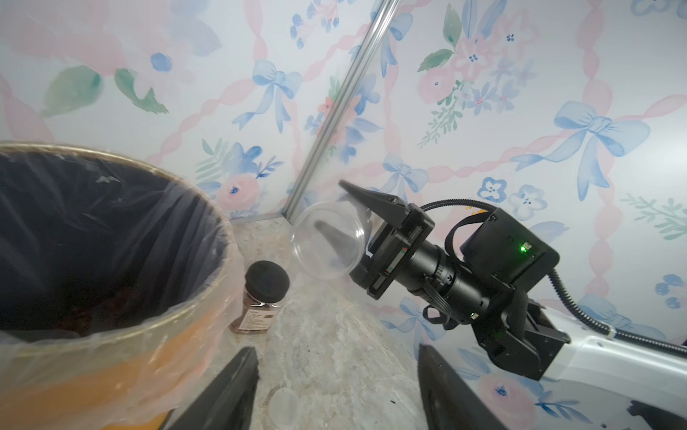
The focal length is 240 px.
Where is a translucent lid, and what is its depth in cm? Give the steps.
Pixel: (284, 405)
Edge pixels: (267, 408), (299, 408)
Size in pixels = 299 − 267 = 32 px
Actual size ≈ 5.7 cm
Depth = focal length × actual size ÷ size in pixels = 240 × 5.7 ÷ 32 = 42.8 cm
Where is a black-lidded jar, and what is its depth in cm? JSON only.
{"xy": [262, 297], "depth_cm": 42.7}
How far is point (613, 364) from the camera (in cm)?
23.8
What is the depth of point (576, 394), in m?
0.56
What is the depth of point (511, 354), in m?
0.24
